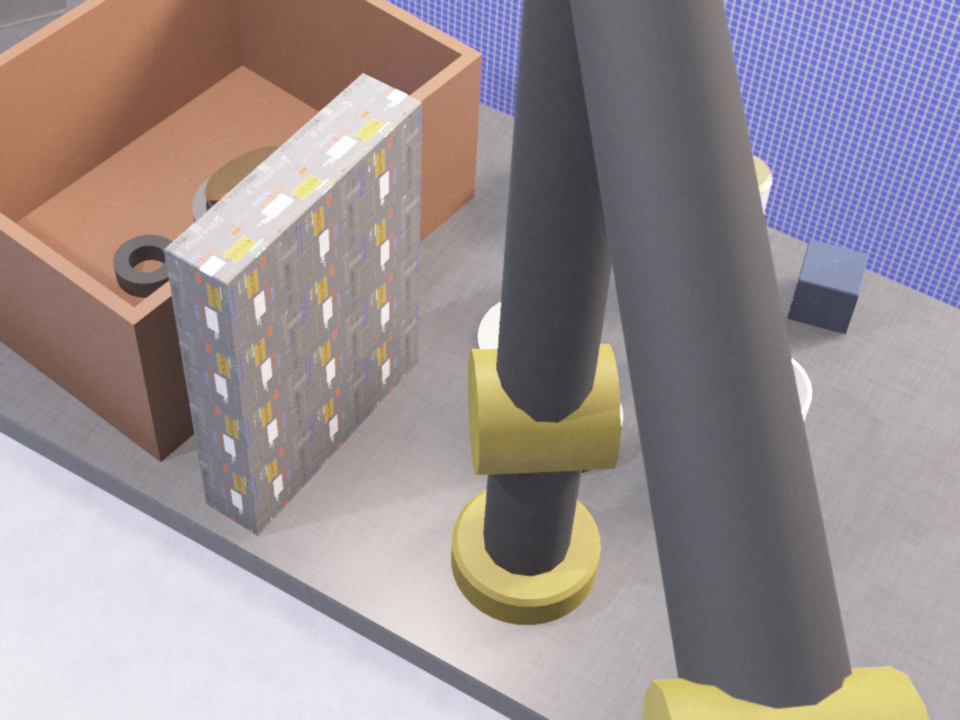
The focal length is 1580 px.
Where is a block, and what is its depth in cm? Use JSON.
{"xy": [828, 286], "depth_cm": 134.7}
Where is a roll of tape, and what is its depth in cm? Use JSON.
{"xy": [137, 255], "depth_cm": 139.0}
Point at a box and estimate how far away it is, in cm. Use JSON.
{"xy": [301, 300], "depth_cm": 110.0}
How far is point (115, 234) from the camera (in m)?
1.42
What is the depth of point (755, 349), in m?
0.62
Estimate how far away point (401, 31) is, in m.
1.37
